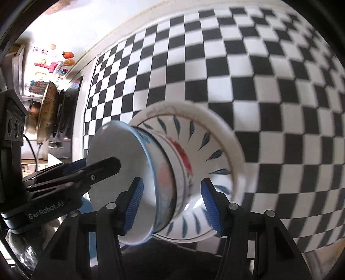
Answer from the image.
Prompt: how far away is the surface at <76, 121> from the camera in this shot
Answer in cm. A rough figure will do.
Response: 39 centimetres

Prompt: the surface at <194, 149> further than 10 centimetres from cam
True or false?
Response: true

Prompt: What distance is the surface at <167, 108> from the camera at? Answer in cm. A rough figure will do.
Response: 16 centimetres

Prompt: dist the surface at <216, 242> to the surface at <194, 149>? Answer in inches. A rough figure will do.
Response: 6 inches

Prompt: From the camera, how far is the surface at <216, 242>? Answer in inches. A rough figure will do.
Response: 6 inches

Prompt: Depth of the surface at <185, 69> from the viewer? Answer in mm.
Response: 194 millimetres

